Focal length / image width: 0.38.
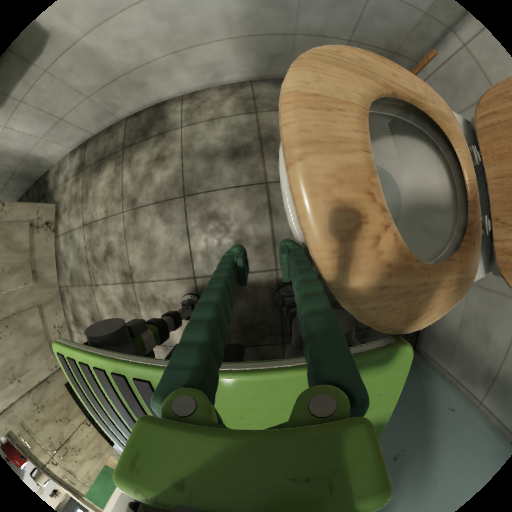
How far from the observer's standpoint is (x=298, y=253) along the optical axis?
0.197m

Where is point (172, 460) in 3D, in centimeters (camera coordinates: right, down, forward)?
(-2.0, 5.0, 2.5)

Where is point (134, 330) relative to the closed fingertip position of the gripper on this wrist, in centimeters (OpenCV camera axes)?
(-26.9, 15.5, 10.7)

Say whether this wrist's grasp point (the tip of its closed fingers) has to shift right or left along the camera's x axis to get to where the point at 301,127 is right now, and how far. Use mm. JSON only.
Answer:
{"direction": "right", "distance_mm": 26}

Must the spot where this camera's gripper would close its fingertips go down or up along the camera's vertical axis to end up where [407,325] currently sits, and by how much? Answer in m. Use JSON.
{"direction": "down", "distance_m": 0.074}

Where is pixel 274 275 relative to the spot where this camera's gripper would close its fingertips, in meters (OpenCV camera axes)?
(0.055, 0.064, 0.441)

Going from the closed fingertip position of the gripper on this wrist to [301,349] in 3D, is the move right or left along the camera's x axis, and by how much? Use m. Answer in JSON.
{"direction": "right", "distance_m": 0.050}

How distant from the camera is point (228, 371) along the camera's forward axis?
0.172 metres

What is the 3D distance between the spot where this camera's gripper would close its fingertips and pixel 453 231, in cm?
42.3

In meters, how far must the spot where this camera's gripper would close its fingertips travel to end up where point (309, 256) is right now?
0.065

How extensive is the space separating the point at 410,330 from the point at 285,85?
0.292 metres

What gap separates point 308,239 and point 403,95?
266 millimetres

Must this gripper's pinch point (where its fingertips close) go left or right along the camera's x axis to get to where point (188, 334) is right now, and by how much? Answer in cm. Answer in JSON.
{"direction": "left", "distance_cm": 4.5}

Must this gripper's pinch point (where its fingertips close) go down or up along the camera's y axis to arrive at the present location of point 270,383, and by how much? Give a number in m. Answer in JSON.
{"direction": "down", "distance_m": 0.122}

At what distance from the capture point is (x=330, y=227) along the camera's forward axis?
136mm

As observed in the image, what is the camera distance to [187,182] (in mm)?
649

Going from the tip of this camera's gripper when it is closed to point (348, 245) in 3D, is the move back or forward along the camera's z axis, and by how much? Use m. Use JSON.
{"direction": "back", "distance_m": 0.094}

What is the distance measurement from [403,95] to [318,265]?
0.905 ft

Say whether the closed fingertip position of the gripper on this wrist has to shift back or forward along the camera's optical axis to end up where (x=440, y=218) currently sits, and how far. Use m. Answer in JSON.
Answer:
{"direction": "forward", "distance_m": 0.068}

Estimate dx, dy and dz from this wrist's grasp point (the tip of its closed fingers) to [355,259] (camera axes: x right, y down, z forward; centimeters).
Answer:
(7.0, -0.1, -9.2)
